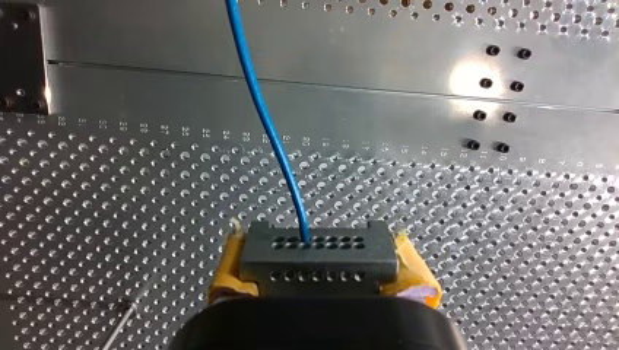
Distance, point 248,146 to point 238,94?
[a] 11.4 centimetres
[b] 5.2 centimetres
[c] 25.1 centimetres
b
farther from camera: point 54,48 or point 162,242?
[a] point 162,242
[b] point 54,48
a
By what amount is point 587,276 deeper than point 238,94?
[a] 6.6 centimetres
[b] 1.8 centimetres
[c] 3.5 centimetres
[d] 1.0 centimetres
a
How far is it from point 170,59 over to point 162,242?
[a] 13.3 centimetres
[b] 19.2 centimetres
b
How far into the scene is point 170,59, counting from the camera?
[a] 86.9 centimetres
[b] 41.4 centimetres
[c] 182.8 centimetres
b
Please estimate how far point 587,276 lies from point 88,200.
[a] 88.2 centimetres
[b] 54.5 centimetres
b
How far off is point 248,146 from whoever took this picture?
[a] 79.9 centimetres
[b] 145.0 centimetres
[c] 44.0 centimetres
c
